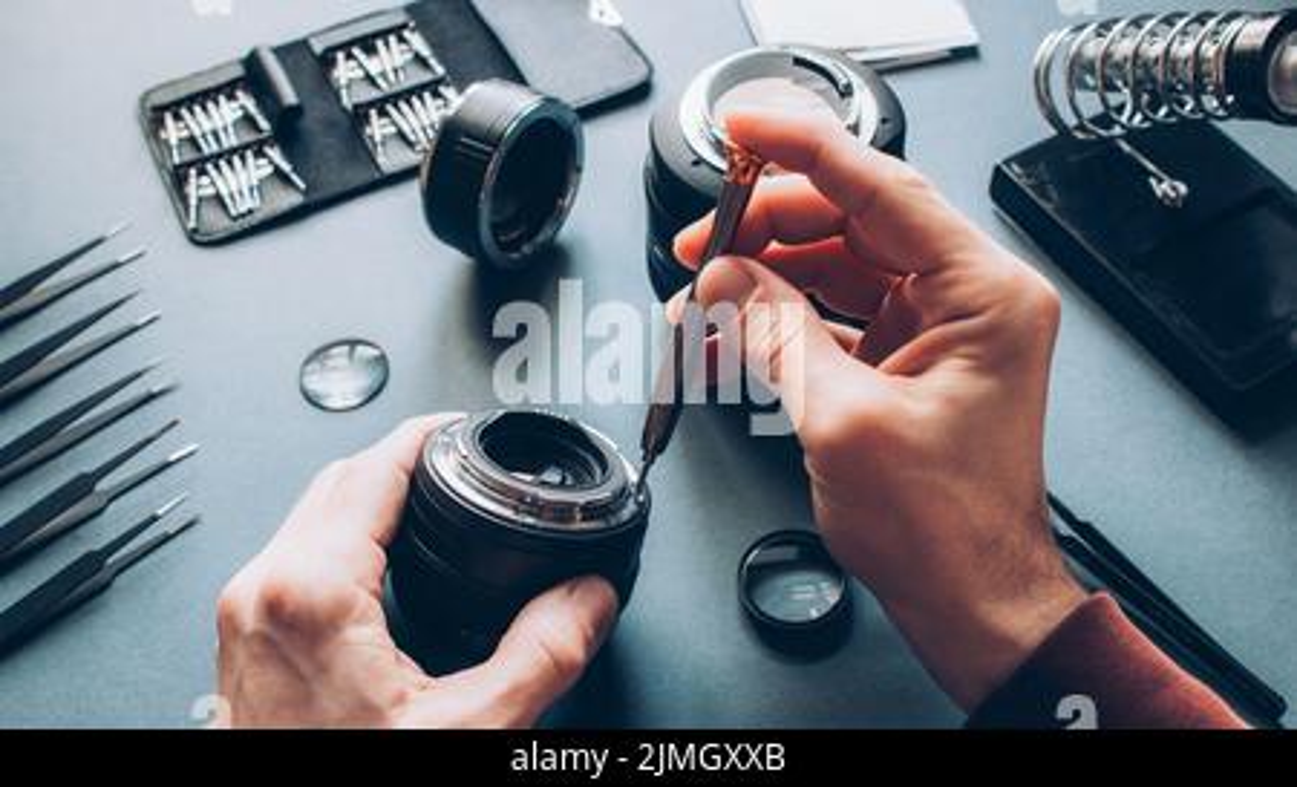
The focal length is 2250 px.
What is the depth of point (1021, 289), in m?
0.654
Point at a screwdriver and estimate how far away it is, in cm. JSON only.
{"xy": [675, 358], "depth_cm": 69.7}
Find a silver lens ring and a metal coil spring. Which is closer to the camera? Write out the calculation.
Silver lens ring: at (531, 494), depth ≈ 64.5 cm
Metal coil spring: at (1137, 73), depth ≈ 77.7 cm
Compare the depths: 64.5 < 77.7
Closer: silver lens ring
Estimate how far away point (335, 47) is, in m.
0.845
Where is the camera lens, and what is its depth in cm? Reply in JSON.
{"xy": [511, 523], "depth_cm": 64.1}
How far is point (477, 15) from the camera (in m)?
0.859
